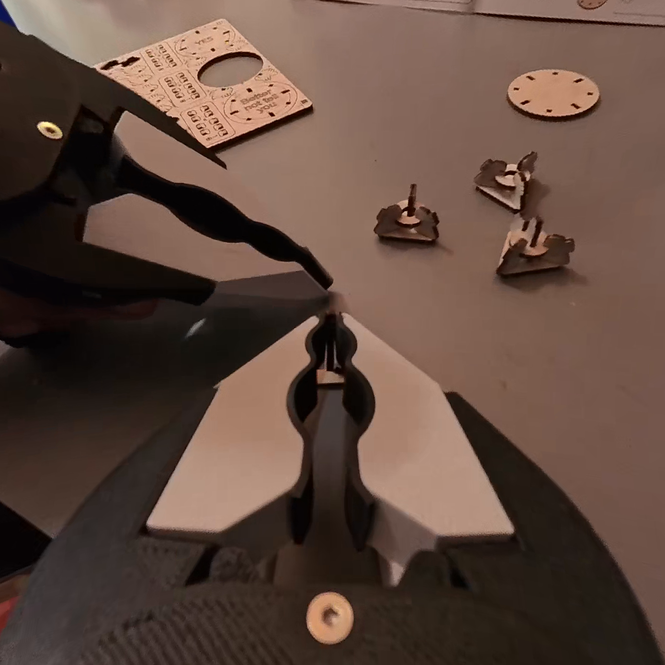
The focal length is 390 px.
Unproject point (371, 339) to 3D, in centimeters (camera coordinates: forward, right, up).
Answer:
(11.6, 1.2, -0.2)

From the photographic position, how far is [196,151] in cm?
15.5

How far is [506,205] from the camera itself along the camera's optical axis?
208 millimetres

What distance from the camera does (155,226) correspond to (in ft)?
0.420

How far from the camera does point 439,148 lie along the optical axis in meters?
0.241

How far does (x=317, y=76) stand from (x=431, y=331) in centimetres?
23.8

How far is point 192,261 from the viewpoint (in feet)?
0.431

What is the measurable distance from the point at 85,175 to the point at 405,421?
0.140 meters

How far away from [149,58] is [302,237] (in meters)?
0.263

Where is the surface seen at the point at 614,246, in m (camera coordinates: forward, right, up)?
(0.187, 0.135, 0.040)

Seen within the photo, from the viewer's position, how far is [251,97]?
0.952 ft

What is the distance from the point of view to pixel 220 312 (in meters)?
0.192

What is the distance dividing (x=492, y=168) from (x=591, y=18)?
0.202 meters

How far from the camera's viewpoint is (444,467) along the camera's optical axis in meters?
0.074

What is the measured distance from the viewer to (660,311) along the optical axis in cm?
16.6

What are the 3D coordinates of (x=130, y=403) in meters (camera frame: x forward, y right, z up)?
(0.170, -0.090, -0.032)
